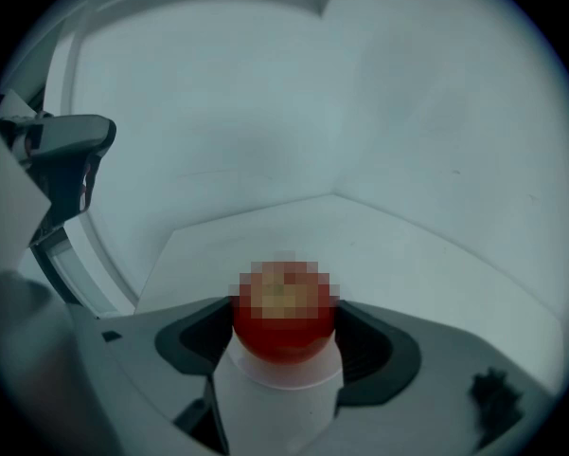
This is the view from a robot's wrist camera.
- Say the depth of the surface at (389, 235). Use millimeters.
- 277 mm.
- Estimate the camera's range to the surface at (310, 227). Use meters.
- 0.35 m.
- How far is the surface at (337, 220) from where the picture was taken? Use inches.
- 14 in.
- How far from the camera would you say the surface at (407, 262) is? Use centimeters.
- 20 cm.
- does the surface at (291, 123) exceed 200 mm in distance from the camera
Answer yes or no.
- Yes.
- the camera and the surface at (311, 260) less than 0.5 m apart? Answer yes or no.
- Yes.
